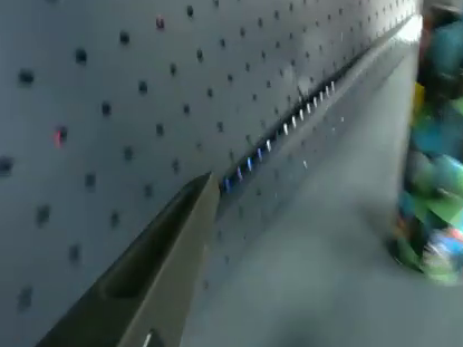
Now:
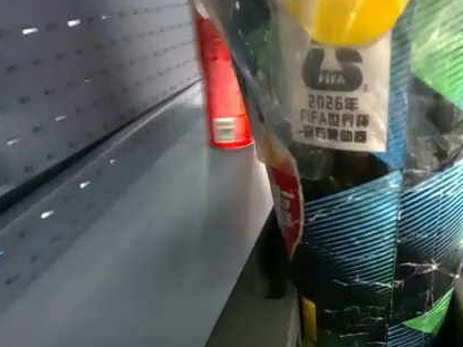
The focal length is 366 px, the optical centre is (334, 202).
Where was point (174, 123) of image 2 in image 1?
[395, 53]
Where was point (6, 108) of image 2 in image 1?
[321, 23]
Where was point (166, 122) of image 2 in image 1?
[391, 52]
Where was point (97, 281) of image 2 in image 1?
[367, 168]
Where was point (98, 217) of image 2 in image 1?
[352, 122]
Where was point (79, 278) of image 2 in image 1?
[353, 164]
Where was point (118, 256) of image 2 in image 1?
[376, 152]
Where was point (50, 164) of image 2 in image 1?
[333, 73]
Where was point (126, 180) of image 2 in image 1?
[368, 96]
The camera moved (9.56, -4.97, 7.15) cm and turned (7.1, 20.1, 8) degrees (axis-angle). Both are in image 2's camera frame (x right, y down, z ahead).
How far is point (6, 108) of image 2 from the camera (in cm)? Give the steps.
Same point in image 1: (321, 23)
Lens distortion: too large to triangulate
Depth by eye ~ 28.4 cm
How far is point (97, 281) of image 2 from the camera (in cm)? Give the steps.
Same point in image 1: (367, 168)
Lens distortion: small
Without the rotation = (367, 168) rotated by (-7.1, -20.1, -8) degrees = (235, 218)
Parallax in x = 235 - 97 = 138 px
Pixels from centre = 235 - 334 = -99 px
Depth = (focal length * move right - pixels from centre * move ahead) / parallax = (366 * 9.56 - (-99) * 7.15) / 138 = (3498.96 - (-707.85)) / 138 = 4206.81 / 138 = 30.5 cm
